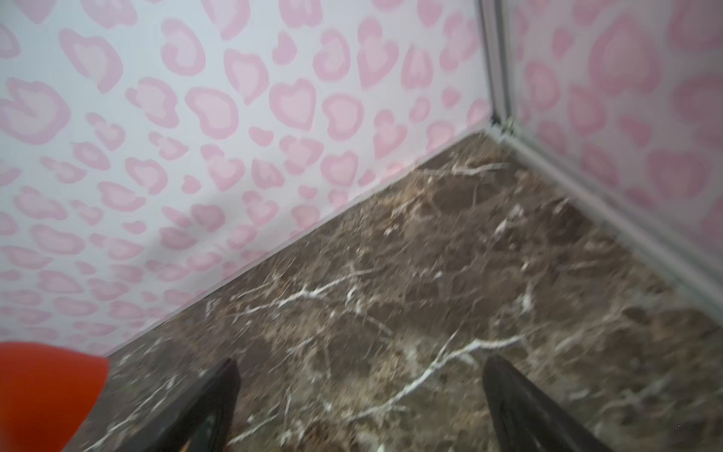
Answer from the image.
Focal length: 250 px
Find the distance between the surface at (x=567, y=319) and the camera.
I'd say 23.4 centimeters.
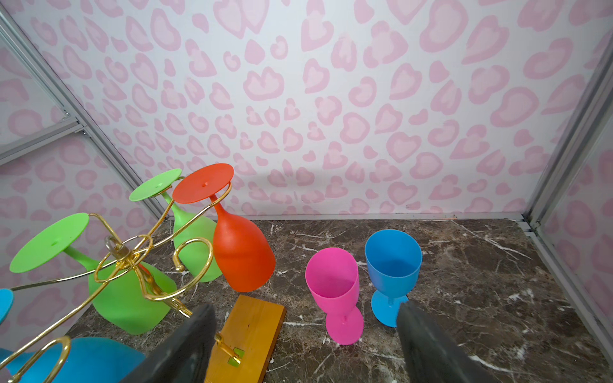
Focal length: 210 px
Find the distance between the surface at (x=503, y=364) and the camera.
I'd say 33.3 centimeters.
